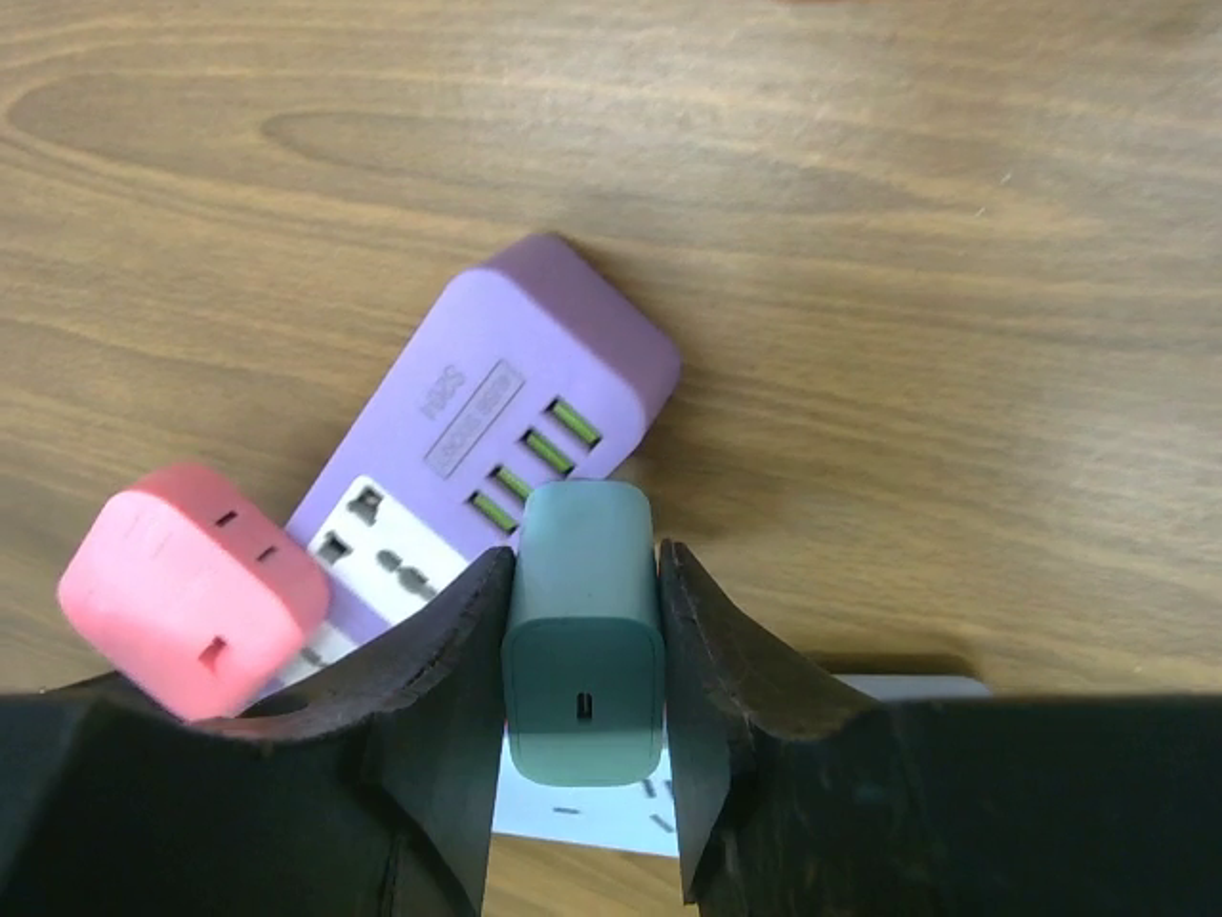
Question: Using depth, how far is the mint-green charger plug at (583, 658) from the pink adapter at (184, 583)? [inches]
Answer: 4.7 inches.

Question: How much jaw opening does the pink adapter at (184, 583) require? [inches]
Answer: 2.2 inches.

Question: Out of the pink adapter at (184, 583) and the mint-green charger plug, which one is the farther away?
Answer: The pink adapter.

